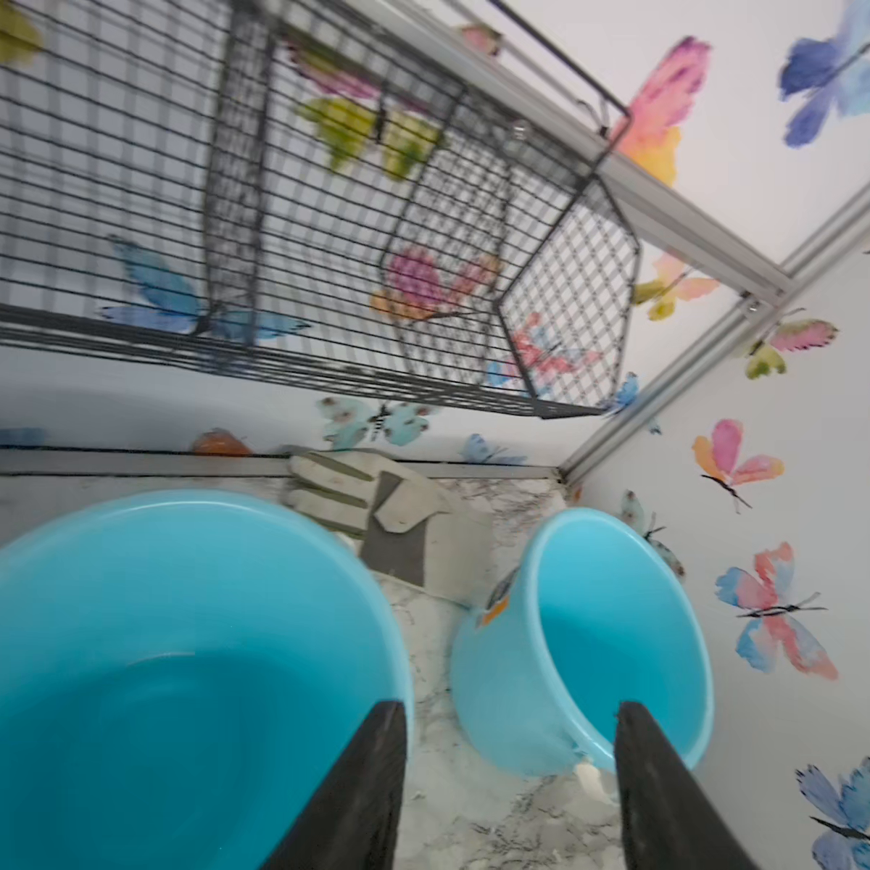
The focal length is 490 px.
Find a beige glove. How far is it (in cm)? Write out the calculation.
Location: (426, 541)
Edge pixels: (290, 469), (487, 568)
Apparent size = sqrt((487 - 290)**2 + (568 - 469)**2) = 220 px
Real size ~ 25.2 cm
Depth = focal length * real size / apparent size = 490 * 25.2 / 220 = 56.1 cm
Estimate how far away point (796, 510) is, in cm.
58.4
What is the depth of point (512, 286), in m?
0.425
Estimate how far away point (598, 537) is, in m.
0.486
